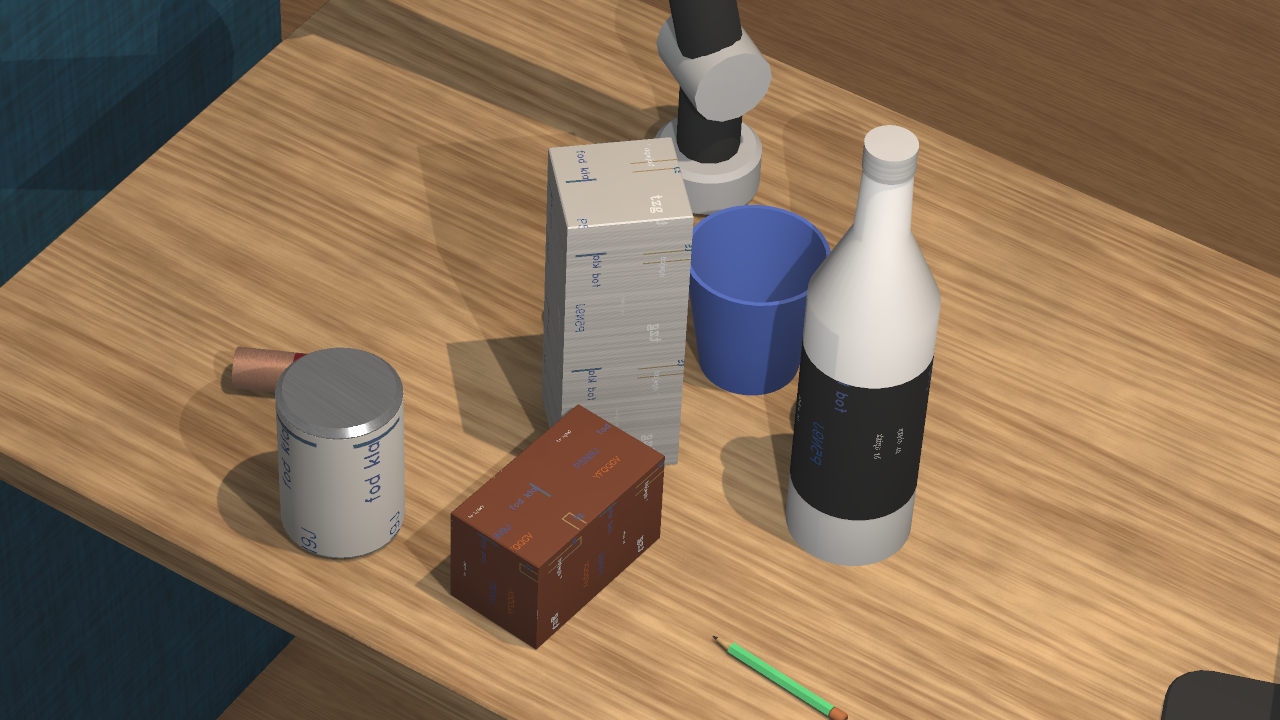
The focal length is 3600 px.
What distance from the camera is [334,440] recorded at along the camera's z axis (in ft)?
6.758

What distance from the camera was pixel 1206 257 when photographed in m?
2.351

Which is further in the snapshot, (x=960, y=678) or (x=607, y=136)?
(x=607, y=136)

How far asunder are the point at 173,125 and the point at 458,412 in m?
0.566

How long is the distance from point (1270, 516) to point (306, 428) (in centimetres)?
59.0

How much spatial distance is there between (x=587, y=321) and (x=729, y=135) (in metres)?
0.278

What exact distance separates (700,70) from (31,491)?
493 mm

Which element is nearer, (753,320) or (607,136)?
(753,320)

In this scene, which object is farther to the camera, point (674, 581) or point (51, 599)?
point (51, 599)

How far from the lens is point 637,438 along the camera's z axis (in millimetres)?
2178

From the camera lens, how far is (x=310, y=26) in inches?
97.82

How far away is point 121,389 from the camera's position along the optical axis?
2.229m

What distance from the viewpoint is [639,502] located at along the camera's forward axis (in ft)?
6.918

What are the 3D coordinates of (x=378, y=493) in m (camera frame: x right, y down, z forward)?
(-0.153, 0.078, 2.103)

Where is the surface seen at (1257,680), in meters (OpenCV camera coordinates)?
(0.357, 0.185, 2.081)

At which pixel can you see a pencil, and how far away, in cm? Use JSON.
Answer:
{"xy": [782, 680], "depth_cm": 207.2}

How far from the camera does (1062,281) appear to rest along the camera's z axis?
233.0cm

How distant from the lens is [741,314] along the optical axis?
218.1 cm
